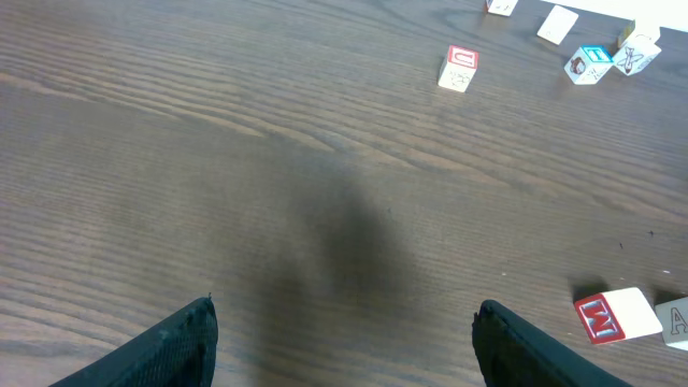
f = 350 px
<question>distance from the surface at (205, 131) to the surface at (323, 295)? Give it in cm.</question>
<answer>approx 17.1 centimetres</answer>
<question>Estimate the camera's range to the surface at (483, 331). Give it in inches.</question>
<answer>It's 3.5 inches away.</answer>
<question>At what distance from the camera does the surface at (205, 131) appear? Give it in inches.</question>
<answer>It's roughly 11.7 inches from the lens.</answer>
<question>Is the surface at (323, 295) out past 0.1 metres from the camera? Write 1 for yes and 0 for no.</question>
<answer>1</answer>
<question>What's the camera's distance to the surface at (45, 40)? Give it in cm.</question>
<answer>The surface at (45, 40) sits about 33.0 centimetres away.</answer>
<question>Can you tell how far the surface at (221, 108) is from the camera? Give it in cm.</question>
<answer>Somewhere near 31.3 centimetres.</answer>
